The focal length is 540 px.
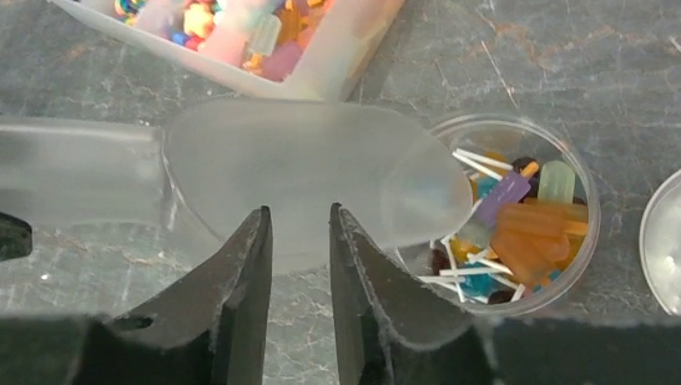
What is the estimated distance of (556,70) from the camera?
28.0 centimetres

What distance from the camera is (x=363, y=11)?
0.981 ft

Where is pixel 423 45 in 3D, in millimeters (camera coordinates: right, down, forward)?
(48, -87, 316)

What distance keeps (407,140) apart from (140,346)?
0.491 feet

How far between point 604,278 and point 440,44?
0.15 m

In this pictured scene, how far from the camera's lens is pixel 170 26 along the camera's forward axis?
0.36 meters

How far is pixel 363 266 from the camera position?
100mm

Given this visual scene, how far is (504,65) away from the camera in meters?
0.29

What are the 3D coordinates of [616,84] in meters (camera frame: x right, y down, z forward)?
(0.134, -0.053, 0.266)

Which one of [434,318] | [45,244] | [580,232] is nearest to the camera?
[434,318]

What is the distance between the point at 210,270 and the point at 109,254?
0.29 meters

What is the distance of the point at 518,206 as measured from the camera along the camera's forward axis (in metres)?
0.24

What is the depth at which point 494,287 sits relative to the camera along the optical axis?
9.51 inches

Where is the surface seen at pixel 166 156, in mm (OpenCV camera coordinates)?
(-45, -9, 137)

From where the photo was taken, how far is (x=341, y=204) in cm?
16.2

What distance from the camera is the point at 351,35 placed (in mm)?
299

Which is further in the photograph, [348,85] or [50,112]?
[50,112]

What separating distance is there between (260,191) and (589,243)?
129 millimetres

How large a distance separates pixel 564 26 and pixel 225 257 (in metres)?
0.25

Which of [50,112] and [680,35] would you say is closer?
[680,35]

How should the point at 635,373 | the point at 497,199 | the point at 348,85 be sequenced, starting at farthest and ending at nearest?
1. the point at 348,85
2. the point at 497,199
3. the point at 635,373

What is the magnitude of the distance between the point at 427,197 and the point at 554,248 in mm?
75

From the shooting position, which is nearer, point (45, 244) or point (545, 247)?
point (545, 247)
